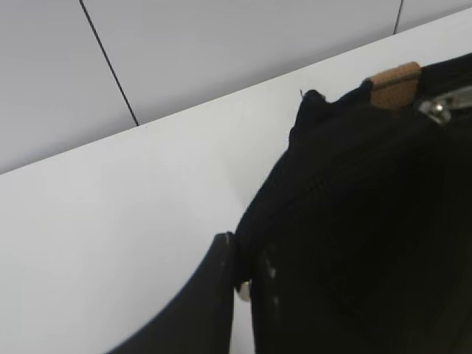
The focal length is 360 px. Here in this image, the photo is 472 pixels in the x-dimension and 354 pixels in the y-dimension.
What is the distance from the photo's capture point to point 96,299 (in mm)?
314

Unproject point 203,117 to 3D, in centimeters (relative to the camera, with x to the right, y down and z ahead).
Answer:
(-3.9, -5.7, 44.1)

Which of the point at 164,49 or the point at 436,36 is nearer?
the point at 164,49

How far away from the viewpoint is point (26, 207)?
387 millimetres

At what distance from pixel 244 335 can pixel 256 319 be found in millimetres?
207

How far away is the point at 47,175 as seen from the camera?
1.349ft

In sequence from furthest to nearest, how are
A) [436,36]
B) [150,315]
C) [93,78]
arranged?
1. [436,36]
2. [93,78]
3. [150,315]

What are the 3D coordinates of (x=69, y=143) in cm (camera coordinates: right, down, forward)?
(-20.2, -2.6, 44.2)

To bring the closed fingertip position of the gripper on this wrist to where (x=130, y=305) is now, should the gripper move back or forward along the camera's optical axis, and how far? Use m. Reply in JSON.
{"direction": "forward", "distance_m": 0.187}

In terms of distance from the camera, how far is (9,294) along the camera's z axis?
0.326m

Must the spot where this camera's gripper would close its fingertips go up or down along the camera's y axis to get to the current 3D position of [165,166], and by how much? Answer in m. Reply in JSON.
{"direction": "up", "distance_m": 0.034}

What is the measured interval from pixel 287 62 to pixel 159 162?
0.722 feet

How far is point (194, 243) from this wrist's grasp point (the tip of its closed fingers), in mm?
223

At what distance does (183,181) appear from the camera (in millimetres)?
383

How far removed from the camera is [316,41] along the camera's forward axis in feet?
1.569

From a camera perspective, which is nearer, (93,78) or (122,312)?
(122,312)

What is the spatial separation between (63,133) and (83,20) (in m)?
0.140

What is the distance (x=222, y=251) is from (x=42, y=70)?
1.145ft

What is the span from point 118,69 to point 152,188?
0.138 metres

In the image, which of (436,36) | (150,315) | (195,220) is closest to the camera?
(150,315)

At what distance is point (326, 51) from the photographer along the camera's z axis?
1.637ft

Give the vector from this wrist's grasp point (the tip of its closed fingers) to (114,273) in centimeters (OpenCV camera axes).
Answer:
(-11.2, 6.2, 20.7)

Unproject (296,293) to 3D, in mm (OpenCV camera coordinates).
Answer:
(14, 29, 82)

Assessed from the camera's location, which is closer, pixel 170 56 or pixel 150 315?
pixel 150 315

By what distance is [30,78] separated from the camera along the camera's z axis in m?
0.370

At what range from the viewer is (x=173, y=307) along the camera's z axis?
7.7 cm

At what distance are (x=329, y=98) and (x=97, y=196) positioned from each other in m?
0.287
